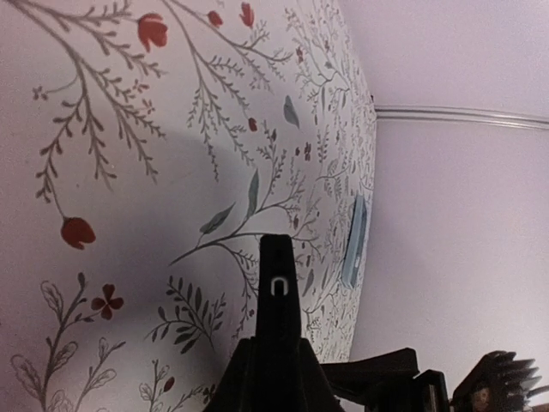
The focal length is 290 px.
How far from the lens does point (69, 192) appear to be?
0.070m

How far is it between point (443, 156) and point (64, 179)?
2.575 ft

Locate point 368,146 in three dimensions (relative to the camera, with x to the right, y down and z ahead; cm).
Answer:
(19.9, -11.5, 57.6)

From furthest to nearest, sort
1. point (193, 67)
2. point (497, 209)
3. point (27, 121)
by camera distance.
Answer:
point (497, 209) > point (193, 67) > point (27, 121)

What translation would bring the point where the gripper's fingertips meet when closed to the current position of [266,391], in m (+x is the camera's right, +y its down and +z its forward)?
(-0.002, -0.005, -0.032)

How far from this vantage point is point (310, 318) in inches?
11.56

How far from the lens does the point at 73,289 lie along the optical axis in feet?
0.235

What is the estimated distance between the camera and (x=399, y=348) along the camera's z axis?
0.654 metres

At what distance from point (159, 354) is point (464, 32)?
541 mm

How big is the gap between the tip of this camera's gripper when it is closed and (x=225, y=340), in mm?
66

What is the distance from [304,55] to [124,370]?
0.243 m

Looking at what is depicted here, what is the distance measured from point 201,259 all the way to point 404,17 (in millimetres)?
444

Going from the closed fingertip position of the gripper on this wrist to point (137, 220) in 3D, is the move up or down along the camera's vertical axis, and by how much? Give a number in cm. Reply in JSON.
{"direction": "up", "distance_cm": 4.5}

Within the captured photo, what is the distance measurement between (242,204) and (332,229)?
206 millimetres

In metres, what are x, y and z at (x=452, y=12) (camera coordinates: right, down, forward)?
(0.263, -0.276, 0.308)

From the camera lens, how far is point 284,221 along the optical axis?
20.8 cm

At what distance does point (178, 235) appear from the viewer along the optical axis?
114 millimetres

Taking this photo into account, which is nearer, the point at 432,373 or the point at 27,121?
the point at 27,121

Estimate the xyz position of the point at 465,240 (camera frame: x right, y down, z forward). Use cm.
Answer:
(48.2, 9.7, 61.7)

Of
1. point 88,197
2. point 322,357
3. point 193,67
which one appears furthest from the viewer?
point 322,357

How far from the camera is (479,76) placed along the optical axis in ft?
1.493

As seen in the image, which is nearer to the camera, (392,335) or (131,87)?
(131,87)

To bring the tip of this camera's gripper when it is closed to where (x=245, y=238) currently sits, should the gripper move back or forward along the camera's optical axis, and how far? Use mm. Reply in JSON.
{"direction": "forward", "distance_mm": 69}

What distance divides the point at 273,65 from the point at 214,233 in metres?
0.113

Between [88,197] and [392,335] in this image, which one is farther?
[392,335]

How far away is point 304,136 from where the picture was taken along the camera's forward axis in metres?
0.233

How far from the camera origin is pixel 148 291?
0.329ft
